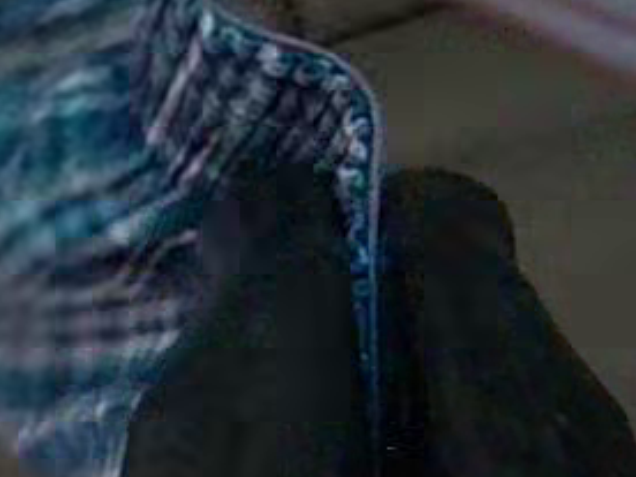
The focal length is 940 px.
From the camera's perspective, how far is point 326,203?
81 mm

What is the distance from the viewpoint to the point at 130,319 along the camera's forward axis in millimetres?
113

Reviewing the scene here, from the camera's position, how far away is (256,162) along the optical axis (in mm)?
97

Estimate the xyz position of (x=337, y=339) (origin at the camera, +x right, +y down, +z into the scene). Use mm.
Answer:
(1, 7, 67)

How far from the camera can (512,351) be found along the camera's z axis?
6.6 cm

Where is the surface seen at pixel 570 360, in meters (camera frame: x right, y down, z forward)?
(0.018, 0.009, 0.068)

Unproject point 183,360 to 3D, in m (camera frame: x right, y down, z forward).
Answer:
(-0.010, 0.009, 0.068)

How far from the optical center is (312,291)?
2.74 inches

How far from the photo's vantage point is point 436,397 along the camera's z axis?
0.064 metres

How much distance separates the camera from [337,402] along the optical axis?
0.063 metres

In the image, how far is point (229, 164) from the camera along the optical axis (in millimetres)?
99

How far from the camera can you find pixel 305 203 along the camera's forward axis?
3.15 inches

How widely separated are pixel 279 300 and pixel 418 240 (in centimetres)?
1.4
